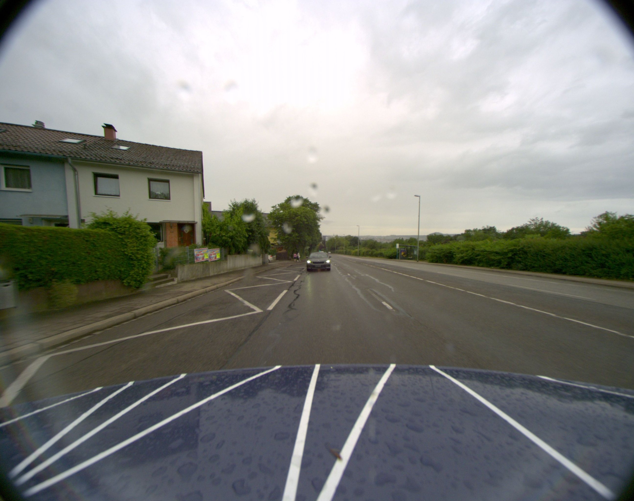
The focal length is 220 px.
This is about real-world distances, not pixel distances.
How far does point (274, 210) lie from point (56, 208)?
995 inches

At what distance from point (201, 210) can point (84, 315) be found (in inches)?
485

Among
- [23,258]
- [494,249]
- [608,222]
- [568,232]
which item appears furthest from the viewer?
[568,232]

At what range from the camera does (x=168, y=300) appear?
7.40 m

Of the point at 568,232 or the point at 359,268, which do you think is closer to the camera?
the point at 359,268

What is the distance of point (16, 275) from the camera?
4.76m

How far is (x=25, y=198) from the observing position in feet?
37.7

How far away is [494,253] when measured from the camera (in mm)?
20522

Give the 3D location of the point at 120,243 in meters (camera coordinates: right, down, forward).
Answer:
(-6.46, -0.32, 7.29)

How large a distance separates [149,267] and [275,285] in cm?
503

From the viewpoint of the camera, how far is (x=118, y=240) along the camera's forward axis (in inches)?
284

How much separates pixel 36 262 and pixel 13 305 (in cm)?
110

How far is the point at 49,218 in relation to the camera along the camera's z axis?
1170 cm

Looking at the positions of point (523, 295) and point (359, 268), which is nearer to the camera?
point (523, 295)

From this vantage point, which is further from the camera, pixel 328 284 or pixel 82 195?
pixel 82 195

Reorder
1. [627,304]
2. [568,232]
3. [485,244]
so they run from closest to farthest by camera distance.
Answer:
1. [627,304]
2. [485,244]
3. [568,232]

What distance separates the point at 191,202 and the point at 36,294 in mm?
10494

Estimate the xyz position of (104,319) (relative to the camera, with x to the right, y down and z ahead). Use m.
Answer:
(-5.08, 1.58, 5.30)

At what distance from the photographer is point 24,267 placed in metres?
4.86

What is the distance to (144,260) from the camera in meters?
7.95

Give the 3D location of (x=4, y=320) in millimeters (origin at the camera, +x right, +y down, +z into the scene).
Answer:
(-6692, 1435, 4740)

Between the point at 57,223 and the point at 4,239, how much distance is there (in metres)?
11.5

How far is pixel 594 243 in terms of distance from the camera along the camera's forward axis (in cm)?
1315
